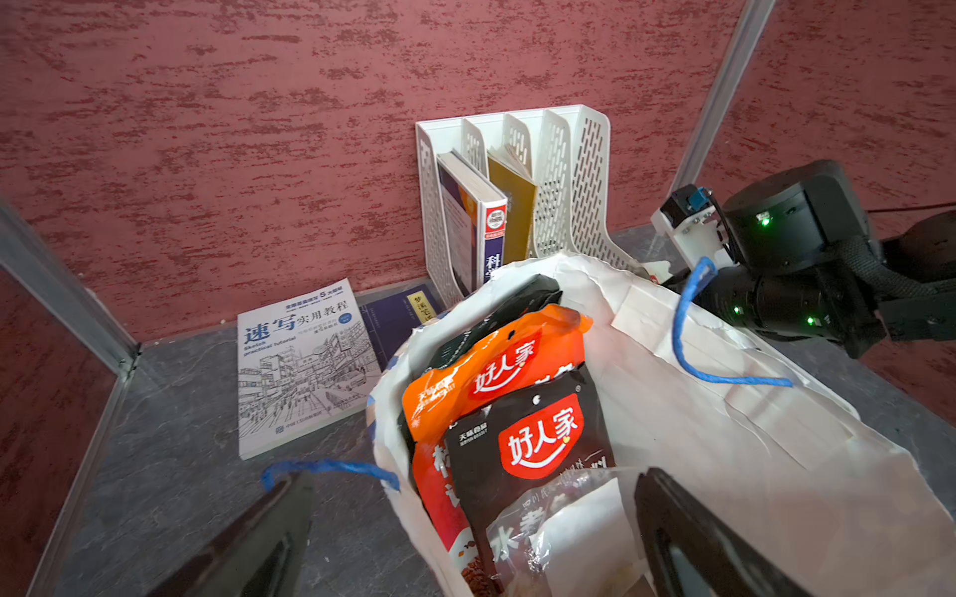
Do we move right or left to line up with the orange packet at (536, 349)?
right
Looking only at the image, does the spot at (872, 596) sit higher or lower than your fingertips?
lower
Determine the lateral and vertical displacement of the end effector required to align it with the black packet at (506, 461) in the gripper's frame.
right by 1.0 in, down by 6.0 in
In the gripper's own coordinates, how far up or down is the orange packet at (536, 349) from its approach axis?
down by 3.4 in
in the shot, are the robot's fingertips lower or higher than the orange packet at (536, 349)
lower
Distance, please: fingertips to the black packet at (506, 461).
8.0 in
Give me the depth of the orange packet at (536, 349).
11.7 in
